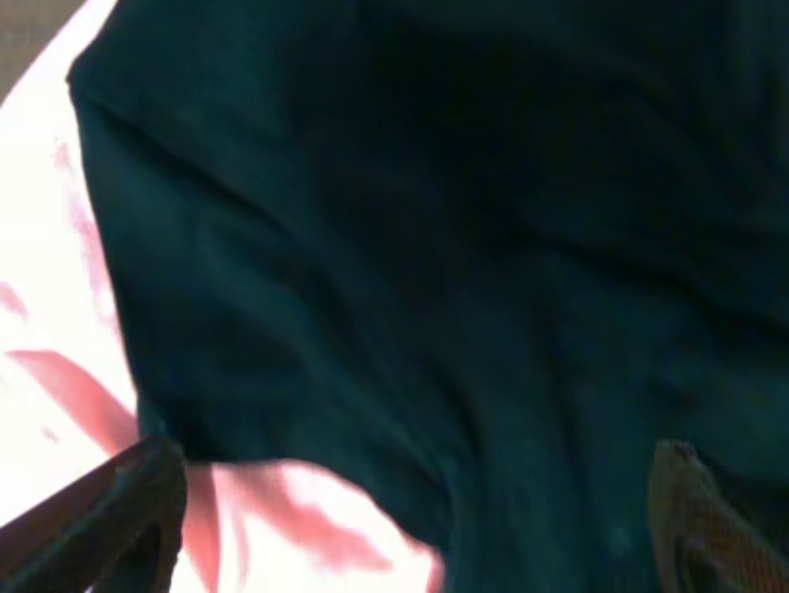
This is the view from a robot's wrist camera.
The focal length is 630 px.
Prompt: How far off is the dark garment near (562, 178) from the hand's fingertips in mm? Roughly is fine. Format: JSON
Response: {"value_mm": 101}

